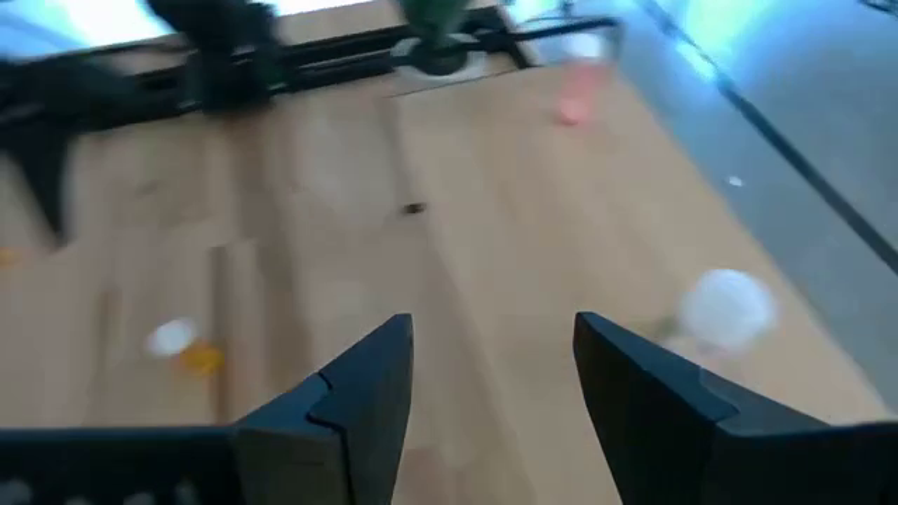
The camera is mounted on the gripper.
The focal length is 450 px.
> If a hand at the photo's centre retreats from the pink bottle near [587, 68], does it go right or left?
Left
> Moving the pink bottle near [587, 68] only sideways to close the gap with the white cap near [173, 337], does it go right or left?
Left
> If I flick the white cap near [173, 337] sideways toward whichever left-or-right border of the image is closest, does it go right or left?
Left
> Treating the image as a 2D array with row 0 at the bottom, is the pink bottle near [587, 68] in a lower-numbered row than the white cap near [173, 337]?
No
